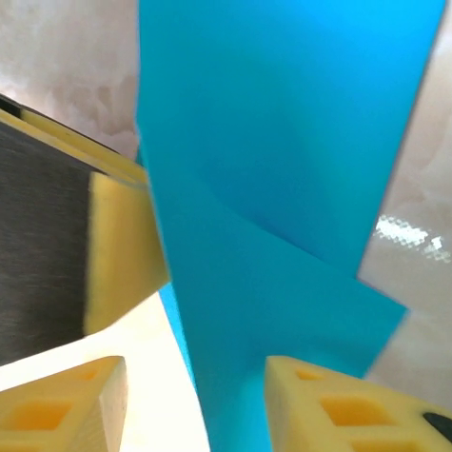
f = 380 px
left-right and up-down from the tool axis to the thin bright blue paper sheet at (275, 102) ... right 2.5 cm, up 5.8 cm
